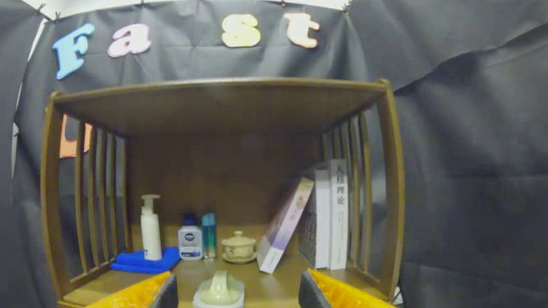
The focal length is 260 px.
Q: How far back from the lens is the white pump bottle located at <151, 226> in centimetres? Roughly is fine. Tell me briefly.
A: That's 54 centimeters.
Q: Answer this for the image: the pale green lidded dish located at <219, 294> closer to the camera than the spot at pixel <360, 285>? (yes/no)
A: yes
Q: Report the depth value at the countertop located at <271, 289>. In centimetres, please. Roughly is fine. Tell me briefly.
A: Close to 41 centimeters.
